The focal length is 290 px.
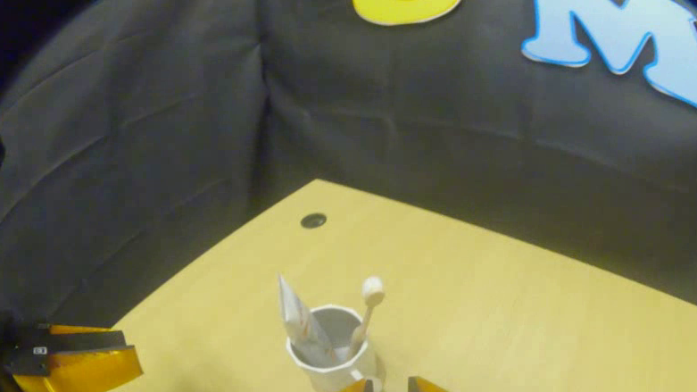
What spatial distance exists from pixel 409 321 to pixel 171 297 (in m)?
0.545

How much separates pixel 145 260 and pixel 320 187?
0.795m

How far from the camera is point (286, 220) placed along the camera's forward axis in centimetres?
75.5

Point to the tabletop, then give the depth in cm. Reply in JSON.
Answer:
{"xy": [532, 342], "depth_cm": 32.1}

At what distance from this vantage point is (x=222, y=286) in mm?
556

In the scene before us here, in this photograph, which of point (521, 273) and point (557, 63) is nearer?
point (557, 63)

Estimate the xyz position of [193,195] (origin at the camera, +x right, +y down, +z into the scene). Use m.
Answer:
(-0.600, -0.033, 0.998)

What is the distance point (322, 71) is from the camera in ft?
2.568

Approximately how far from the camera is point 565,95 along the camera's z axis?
37.6 centimetres

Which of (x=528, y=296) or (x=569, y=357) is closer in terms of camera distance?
(x=569, y=357)

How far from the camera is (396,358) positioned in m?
0.351

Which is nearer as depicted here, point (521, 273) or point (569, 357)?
point (569, 357)

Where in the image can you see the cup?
[334,359]

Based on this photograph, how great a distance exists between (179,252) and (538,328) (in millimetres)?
1225

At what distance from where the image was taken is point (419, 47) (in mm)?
549

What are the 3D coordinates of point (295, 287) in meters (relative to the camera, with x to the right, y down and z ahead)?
(-0.106, 0.195, 0.524)

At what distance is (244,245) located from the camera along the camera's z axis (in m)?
0.682

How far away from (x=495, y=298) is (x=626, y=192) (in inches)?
13.66

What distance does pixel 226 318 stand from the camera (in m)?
0.473
